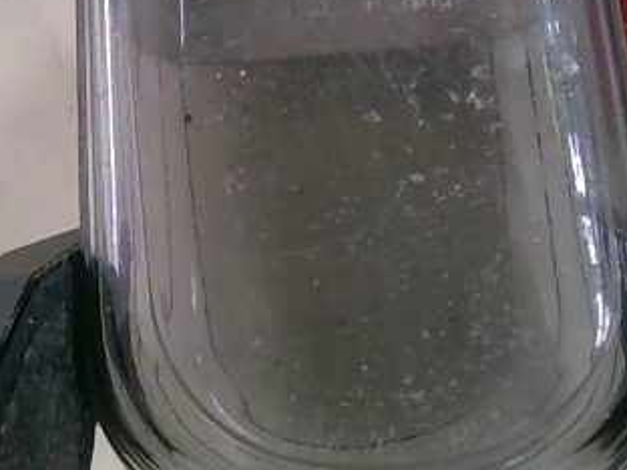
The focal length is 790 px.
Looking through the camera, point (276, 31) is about 8.8 cm away.
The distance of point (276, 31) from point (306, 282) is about 2.8 cm.
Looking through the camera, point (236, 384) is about 8.3 cm away.
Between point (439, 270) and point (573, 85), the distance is 2.5 cm.
